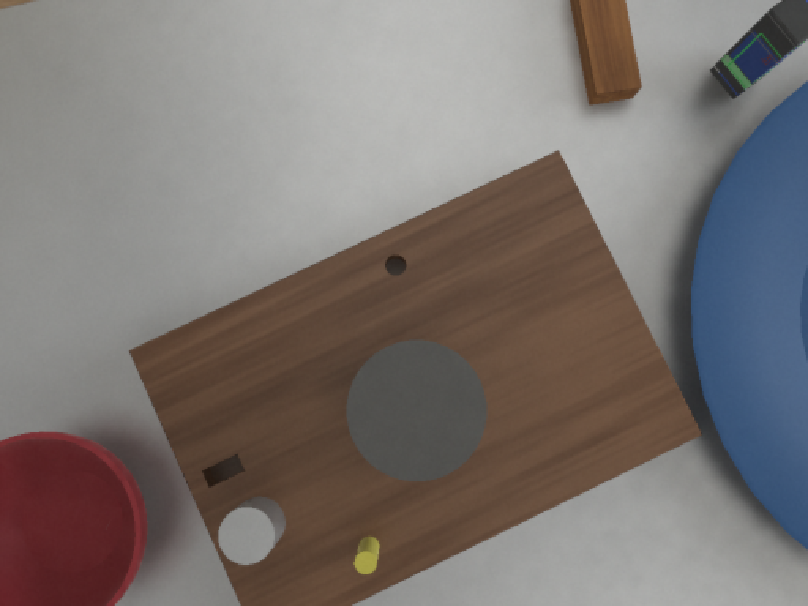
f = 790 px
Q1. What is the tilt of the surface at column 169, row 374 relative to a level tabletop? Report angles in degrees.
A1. 0

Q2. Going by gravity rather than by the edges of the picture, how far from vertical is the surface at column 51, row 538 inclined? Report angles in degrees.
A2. 90

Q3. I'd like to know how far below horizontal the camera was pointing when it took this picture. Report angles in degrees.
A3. 84

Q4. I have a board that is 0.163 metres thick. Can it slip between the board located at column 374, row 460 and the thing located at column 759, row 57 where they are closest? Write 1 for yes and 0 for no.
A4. 0

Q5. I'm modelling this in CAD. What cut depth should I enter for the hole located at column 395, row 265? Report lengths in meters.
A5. 0.011

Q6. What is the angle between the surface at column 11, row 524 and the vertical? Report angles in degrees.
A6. 49

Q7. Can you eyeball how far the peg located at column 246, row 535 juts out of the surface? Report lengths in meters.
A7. 0.029

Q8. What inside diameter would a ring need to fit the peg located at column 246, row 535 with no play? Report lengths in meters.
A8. 0.023

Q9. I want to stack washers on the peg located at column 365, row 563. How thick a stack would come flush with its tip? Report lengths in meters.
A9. 0.032

